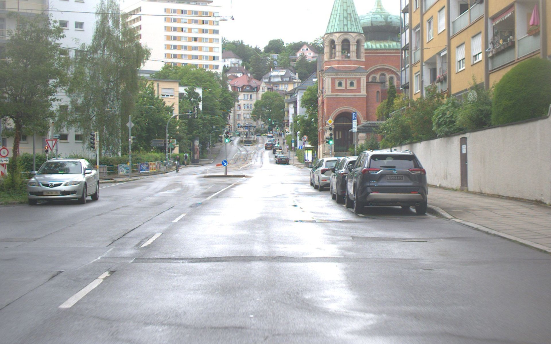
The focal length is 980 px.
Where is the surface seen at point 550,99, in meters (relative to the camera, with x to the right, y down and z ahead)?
(8.51, -2.11, 30.23)

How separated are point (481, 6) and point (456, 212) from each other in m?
27.5

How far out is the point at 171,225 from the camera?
20764mm

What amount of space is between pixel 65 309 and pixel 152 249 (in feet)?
19.9

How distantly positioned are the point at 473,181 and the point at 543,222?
14.0 meters

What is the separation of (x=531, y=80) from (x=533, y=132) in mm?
4101

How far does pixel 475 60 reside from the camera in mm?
50141

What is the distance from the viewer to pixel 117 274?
12.7m

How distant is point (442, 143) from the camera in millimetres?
41468

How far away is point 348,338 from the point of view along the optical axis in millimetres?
8577

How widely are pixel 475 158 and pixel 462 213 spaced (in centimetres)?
1083

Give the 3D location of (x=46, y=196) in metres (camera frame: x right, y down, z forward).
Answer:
(-6.98, 0.85, 30.21)

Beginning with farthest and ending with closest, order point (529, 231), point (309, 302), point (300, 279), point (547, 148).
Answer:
point (547, 148), point (529, 231), point (300, 279), point (309, 302)

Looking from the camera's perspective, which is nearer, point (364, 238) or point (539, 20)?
point (364, 238)

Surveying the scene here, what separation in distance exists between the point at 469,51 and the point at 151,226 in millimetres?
34709

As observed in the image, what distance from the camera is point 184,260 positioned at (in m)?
14.3

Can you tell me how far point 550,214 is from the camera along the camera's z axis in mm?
23131

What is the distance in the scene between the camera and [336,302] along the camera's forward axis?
10.5 meters

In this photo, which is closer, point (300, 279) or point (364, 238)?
point (300, 279)

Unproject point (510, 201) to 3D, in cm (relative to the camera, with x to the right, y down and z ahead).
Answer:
(681, 93, 2821)

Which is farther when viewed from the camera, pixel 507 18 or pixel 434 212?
pixel 507 18

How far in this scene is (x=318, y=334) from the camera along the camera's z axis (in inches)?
341

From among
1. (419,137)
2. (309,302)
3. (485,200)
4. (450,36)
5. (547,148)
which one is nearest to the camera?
(309,302)
